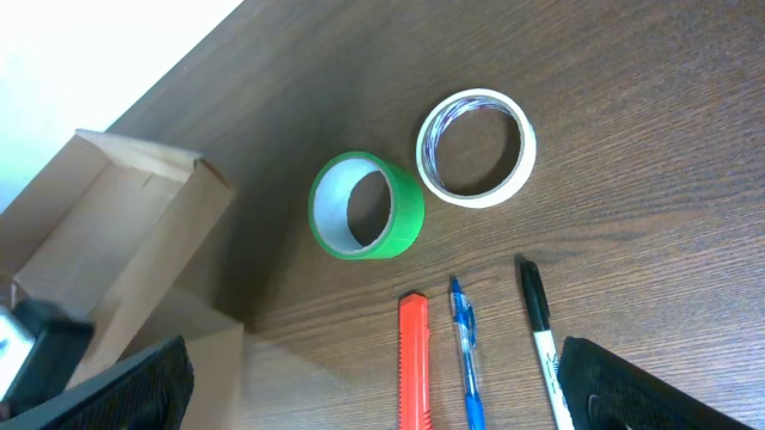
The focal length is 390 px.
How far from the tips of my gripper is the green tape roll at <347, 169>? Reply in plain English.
26.1 centimeters from the fingertips.
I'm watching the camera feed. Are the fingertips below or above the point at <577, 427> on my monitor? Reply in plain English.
In the frame, the fingertips are above the point at <577, 427>.
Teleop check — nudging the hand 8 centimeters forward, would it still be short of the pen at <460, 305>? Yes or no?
Yes.
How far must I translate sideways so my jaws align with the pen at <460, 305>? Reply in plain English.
I'd say 6.4 centimeters to the right.
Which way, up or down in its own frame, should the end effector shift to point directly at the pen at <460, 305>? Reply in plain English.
In the end effector's frame, the vertical direction toward the pen at <460, 305> is down.
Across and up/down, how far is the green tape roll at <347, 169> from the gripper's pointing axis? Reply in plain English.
Move 3.0 centimeters to the left and 3.5 centimeters down.
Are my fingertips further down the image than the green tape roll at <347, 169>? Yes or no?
Yes.
